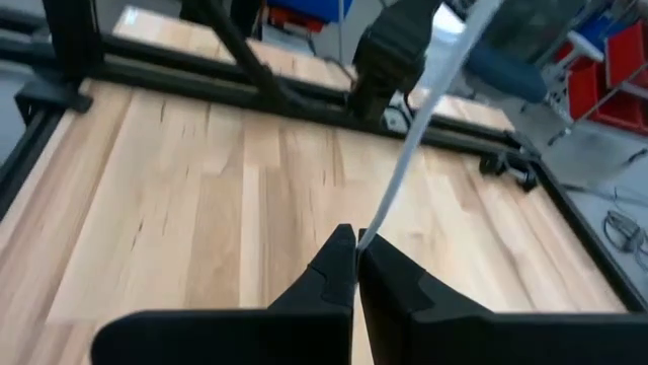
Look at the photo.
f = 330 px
[request] Between pixel (303,47) and pixel (117,66), how far is it in mm? Just the number.
[reply] 1630
[request] Can you tell how far pixel (190,64) is from the camera in mm? Just the number.
[reply] 426
[request] From this vantage point, how far off is pixel (77,186) in mm? Just the number.
[reply] 291
[request] Quick one: depth of pixel (117,66) in mm? Just the number.
[reply] 378
[request] Find which of pixel (67,134) and pixel (303,47) lies farther from the camera.
[reply] pixel (303,47)
[request] Estimate depth: pixel (535,53). [mm] Just the number.
[reply] 1955
[request] What's the distance from my viewpoint to pixel (386,161) in mm? Just the number.
[reply] 472
